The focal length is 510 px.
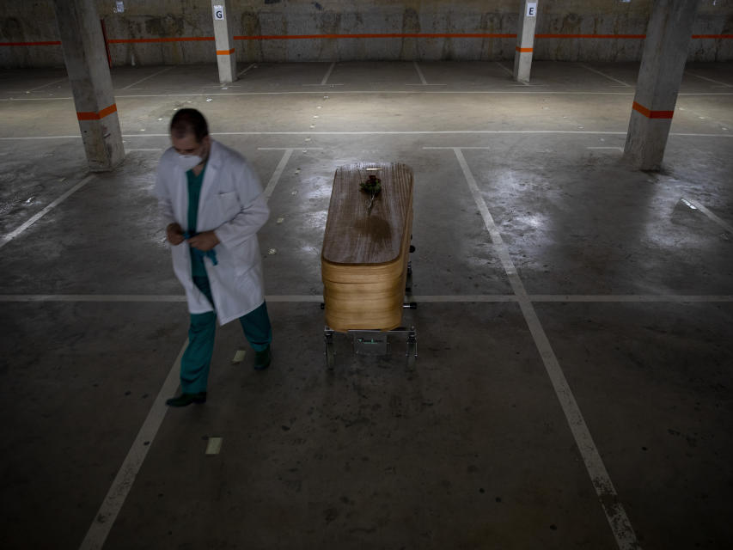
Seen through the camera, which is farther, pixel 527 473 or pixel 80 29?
pixel 80 29

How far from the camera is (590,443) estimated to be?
3293 millimetres

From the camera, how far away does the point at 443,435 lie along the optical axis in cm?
336

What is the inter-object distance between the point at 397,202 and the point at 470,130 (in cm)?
671

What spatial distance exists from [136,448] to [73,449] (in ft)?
1.34

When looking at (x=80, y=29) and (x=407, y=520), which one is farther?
(x=80, y=29)

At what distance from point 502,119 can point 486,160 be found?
9.98 feet

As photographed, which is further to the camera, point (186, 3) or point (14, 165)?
point (186, 3)

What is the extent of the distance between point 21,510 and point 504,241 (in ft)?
16.4

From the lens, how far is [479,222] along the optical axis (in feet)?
20.9

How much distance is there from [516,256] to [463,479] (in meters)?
3.07

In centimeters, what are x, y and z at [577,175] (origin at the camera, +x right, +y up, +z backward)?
(328, 155, -789)

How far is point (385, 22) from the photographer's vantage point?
17.8 metres

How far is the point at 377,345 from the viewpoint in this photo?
12.2ft

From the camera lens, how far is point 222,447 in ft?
10.8

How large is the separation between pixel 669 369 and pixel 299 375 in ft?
9.37

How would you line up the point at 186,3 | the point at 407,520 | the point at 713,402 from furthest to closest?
the point at 186,3, the point at 713,402, the point at 407,520

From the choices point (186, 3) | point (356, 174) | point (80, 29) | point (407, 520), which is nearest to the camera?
point (407, 520)

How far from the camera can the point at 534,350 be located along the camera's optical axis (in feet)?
13.6

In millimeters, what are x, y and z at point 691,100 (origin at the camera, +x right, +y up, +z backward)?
(8063, 4342, -12596)

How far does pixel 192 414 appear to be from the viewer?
3.56 metres

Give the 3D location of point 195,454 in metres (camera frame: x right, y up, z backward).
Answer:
(-1.10, -1.15, -3.25)

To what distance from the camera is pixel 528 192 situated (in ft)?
23.9
